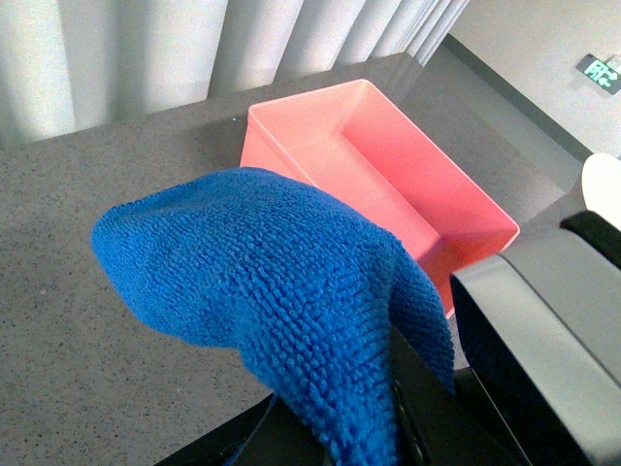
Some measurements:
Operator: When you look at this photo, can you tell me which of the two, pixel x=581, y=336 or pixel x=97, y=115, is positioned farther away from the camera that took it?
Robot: pixel x=97, y=115
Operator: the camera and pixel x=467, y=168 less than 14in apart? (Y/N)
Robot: N
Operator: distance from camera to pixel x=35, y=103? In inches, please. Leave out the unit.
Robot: 15.8
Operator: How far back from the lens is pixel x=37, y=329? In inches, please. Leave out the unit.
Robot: 13.4
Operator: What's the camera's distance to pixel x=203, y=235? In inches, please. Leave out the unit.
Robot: 4.0
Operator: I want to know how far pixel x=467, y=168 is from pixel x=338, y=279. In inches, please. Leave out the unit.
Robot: 31.2
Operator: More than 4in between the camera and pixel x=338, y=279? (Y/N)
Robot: N
